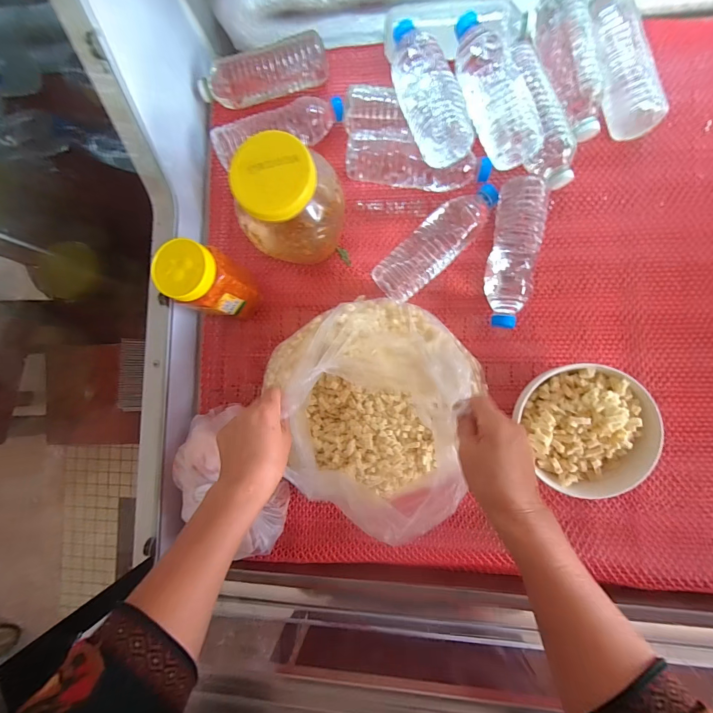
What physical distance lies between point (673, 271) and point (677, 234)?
0.170ft

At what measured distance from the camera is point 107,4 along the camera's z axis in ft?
1.271

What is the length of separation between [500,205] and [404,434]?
351mm

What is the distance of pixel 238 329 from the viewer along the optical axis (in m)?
0.559

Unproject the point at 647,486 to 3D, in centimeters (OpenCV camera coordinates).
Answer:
(39.8, 17.8, 47.1)

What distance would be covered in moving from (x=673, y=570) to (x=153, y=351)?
0.768 meters

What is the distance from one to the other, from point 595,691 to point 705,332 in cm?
46.2

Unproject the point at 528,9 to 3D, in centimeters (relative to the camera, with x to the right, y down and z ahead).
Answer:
(24.0, -48.5, 48.1)

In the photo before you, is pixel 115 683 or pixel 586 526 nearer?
pixel 115 683

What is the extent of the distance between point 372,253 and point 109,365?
80.8cm

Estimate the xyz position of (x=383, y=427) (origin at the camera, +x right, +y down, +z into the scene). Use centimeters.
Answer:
(3.6, 9.6, 46.8)

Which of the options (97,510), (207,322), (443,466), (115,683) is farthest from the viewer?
(97,510)

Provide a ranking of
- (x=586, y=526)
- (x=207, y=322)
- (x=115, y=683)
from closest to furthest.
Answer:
(x=115, y=683), (x=586, y=526), (x=207, y=322)

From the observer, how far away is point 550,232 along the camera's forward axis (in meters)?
0.501

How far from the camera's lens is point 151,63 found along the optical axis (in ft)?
1.506

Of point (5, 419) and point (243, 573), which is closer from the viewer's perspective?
point (243, 573)

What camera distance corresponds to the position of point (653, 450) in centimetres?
40.7

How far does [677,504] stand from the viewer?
464mm

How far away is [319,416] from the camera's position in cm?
49.2

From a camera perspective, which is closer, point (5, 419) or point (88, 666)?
point (88, 666)

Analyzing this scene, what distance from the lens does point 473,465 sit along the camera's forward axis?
329 millimetres

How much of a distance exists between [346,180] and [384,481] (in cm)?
45.6

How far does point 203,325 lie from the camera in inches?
22.58
